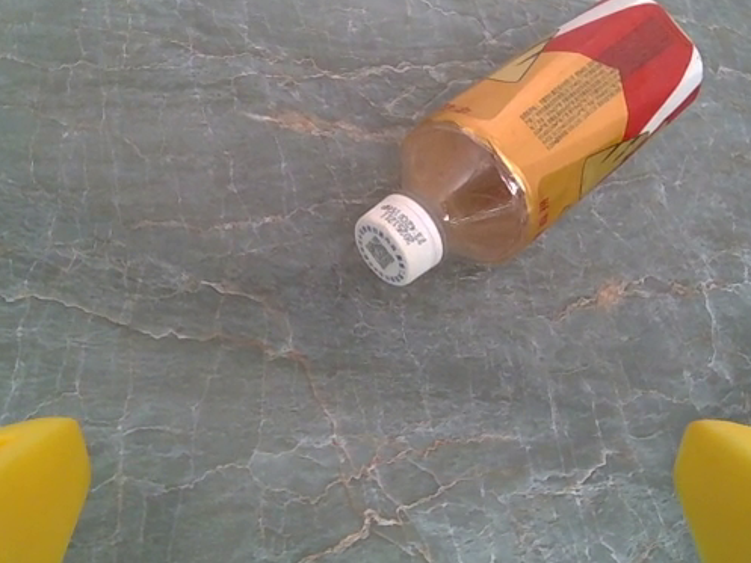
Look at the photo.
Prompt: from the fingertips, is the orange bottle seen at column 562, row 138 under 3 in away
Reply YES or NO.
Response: NO.

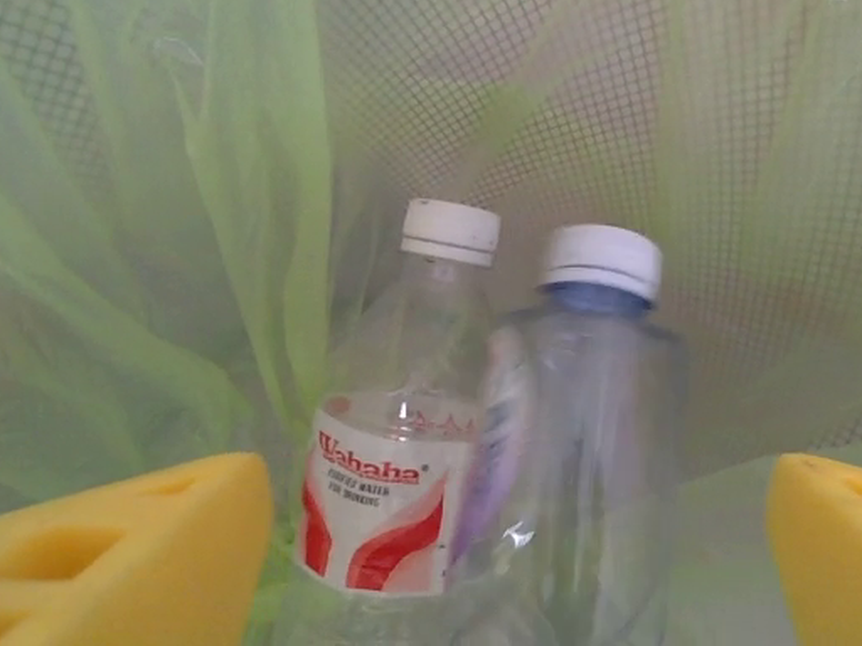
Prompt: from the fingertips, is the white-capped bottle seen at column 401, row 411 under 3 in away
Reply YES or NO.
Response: NO.

